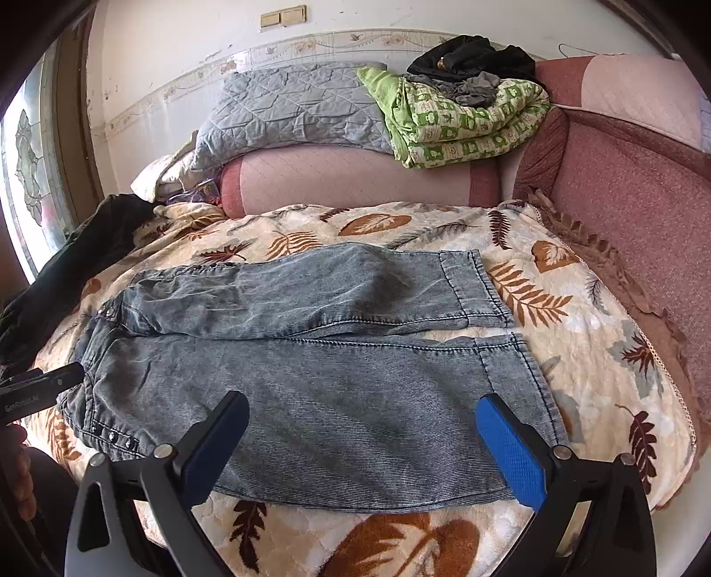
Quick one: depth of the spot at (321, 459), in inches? 7.4 in
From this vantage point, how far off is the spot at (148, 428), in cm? 19.1 cm
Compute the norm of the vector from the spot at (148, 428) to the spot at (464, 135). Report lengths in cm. 74.0 cm
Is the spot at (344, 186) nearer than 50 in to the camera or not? yes
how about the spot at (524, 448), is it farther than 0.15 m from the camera no
